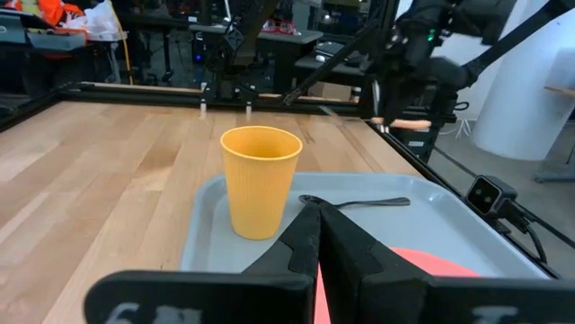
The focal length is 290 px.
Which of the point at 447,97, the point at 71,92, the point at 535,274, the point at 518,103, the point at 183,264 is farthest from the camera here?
the point at 518,103

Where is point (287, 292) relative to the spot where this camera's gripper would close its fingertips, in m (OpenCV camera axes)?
(-0.010, -0.004, -0.075)

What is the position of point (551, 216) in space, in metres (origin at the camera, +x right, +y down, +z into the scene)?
(1.845, 0.365, 2.031)

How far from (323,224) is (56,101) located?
766 millimetres

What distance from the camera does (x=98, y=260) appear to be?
0.892ft

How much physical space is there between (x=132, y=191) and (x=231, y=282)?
1.294ft

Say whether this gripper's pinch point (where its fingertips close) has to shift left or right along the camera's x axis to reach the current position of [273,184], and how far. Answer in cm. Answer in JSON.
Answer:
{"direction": "left", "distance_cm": 2.6}

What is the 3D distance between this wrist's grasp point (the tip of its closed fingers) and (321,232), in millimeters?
27

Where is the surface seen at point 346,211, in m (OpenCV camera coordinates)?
(0.075, 0.061, 0.387)

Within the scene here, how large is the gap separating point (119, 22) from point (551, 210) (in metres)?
3.431

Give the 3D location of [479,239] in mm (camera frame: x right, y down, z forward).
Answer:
(231, 91, 351)

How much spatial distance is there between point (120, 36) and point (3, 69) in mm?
1248

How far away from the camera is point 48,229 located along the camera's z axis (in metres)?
0.297

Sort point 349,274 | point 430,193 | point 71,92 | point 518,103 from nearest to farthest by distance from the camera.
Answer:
point 349,274, point 430,193, point 71,92, point 518,103

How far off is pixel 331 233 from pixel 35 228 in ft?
1.159

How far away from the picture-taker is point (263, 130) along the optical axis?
0.325 metres

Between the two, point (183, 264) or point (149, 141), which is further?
point (149, 141)

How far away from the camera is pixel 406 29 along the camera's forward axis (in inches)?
15.96

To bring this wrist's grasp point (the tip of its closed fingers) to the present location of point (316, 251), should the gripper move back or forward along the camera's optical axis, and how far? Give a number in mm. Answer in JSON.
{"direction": "back", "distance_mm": 41}

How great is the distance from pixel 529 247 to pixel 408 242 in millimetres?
154

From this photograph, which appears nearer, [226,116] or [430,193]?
[430,193]

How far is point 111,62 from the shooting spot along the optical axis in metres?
2.266

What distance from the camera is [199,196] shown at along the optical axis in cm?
33.6

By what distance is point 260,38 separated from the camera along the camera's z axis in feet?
3.469

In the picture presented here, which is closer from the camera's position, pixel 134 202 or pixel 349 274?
pixel 349 274

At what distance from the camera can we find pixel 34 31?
1568 mm

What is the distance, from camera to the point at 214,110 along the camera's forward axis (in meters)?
0.705
